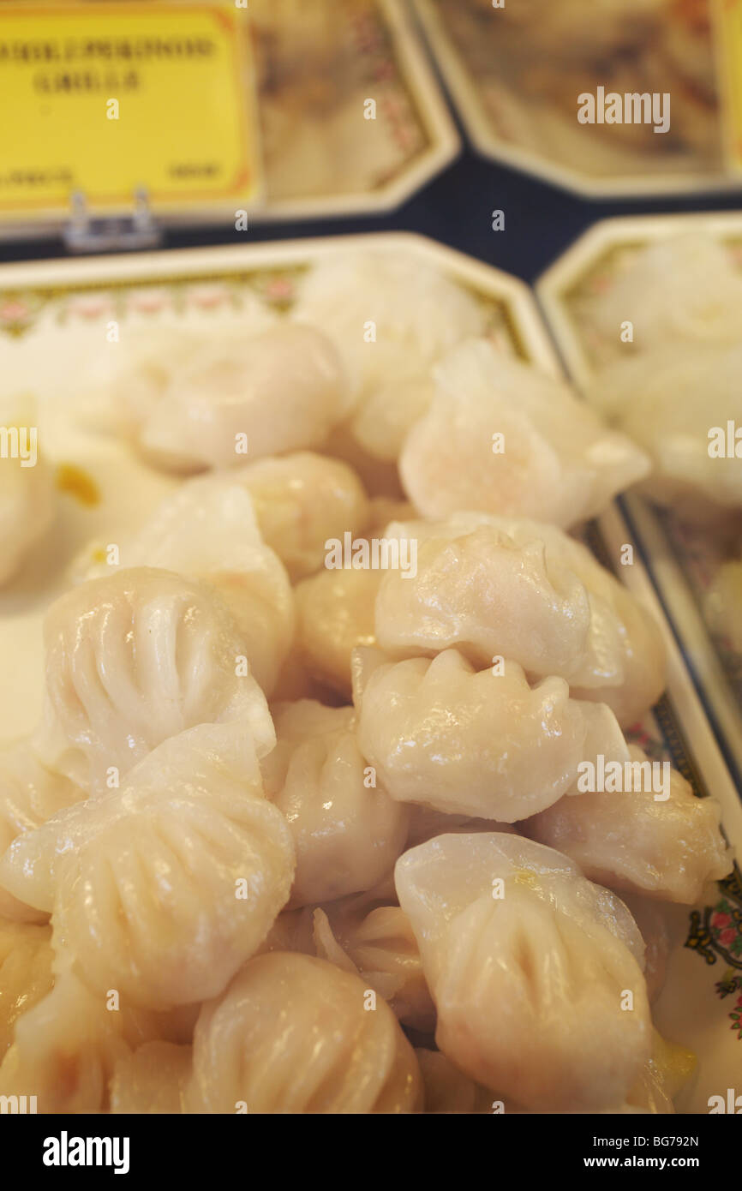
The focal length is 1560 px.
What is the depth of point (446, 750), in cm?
24.9
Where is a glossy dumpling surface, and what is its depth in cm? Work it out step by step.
Position in the image: (529, 970)
Endpoints: (439, 836), (617, 1103)
Size in pixels = √((617 - 439)² + (1103 - 836)²) = 321 px
Real size ≈ 4.9 cm
Distance from the camera = focal length · real size / size in pixels = 1560 · 4.9 / 321 = 23.8 cm
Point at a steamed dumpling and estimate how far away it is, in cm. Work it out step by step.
Position in the image: (523, 608)
Endpoints: (387, 535), (663, 661)
Size in pixels = √((663 - 387)² + (661 - 535)²) = 303 px
Real size ≈ 5.3 cm
Distance from the camera = focal length · real size / size in pixels = 1560 · 5.3 / 303 = 27.3 cm
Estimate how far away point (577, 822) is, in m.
0.268
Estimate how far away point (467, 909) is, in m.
0.244
